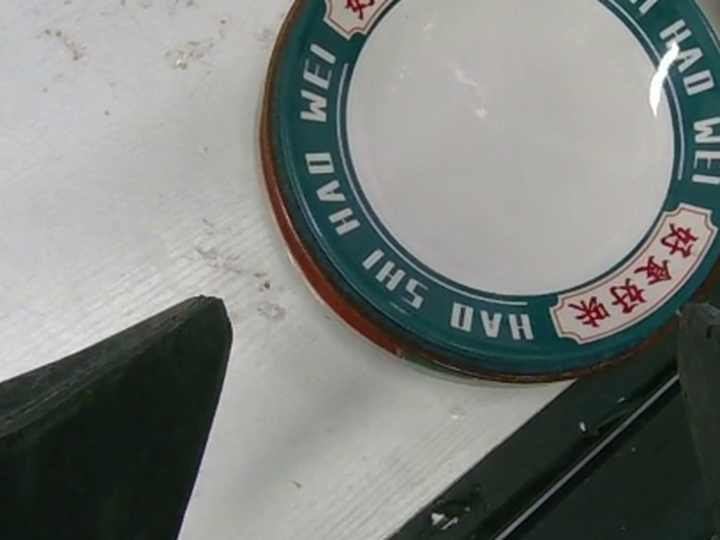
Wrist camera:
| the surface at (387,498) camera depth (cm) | 33.6 |
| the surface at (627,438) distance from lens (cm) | 35.2 |
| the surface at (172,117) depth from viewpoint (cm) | 35.1 |
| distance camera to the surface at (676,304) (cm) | 30.5 |
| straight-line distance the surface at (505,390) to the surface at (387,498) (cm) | 7.0 |
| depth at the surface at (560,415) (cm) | 35.0 |
